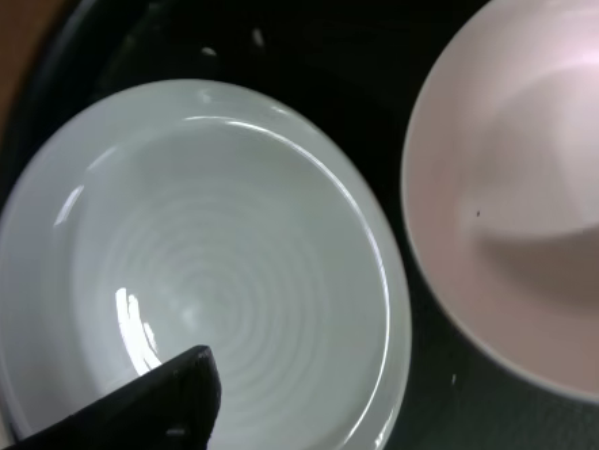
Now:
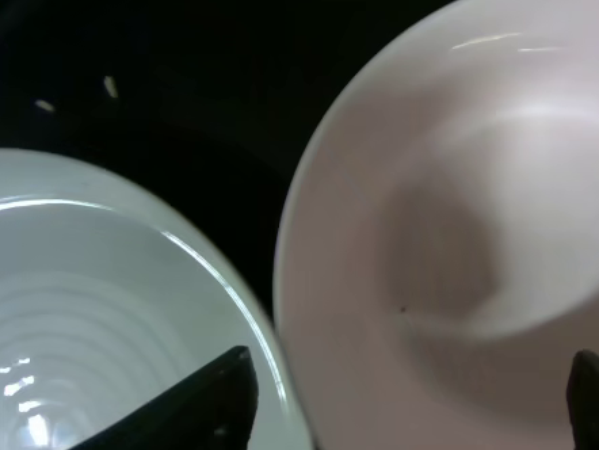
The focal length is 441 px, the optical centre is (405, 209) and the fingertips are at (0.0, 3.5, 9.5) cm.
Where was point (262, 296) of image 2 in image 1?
[382, 201]
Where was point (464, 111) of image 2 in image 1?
[536, 59]
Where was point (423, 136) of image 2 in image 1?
[505, 78]
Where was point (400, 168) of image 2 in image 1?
[485, 103]
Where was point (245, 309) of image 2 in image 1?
[357, 206]
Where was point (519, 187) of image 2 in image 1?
[577, 122]
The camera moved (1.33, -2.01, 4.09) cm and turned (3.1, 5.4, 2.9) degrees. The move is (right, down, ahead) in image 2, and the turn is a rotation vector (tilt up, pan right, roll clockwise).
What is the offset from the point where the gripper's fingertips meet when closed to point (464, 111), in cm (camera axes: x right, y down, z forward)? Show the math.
Same point in image 1: (536, 59)
Lens distortion: small
With the camera's turn undone = (536, 59) rotated by (-3.1, -5.4, -2.9) degrees = (483, 83)
Disparity in y = 83 − 111 = -28 px
Pixels from centre = 83 − 209 = -126 px
Depth = (focal length × move down − pixels from centre × move ahead) ÷ disparity = (441 × (-2.01) − (-126) × 4.09) ÷ (-28) = (-886.41 − (-515.34)) ÷ (-28) = -371.07 ÷ (-28) = 13.3 cm
Right of the camera = (x − centre x) × depth ÷ focal length = (464 − 405) × 13.3 ÷ 441 = 1.8 cm
Down from the camera = (y − centre y) × depth ÷ focal length = (111 − 209) × 13.3 ÷ 441 = -3.0 cm
From the fingertips = (right, down, depth) − fingertips = (1.8, -3.0, 13.3) − (0.0, 3.5, 9.5) = (1.8, -6.5, 3.8) cm
If I closed now, would that point be between the fingertips? no
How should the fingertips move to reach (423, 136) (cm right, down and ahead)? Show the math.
Same point in image 1: (505, 78)
Lens distortion: small
With the camera's turn undone = (505, 78) rotated by (-3.1, -5.4, -2.9) degrees = (455, 102)
Disparity in y = 102 − 136 = -34 px
Pixels from centre = 102 − 209 = -107 px
Depth = (focal length × move down − pixels from centre × move ahead) ÷ disparity = (441 × (-2.01) − (-107) × 4.09) ÷ (-34) = (-886.41 − (-437.63)) ÷ (-34) = -448.78 ÷ (-34) = 13.2 cm
Right of the camera = (x − centre x) × depth ÷ focal length = (423 − 405) × 13.2 ÷ 441 = 0.5 cm
Down from the camera = (y − centre y) × depth ÷ focal length = (136 − 209) × 13.2 ÷ 441 = -2.2 cm
From the fingertips = (right, down, depth) − fingertips = (0.5, -2.2, 13.2) − (0.0, 3.5, 9.5) = (0.5, -5.7, 3.7) cm
If I closed now, would that point be between the fingertips? no
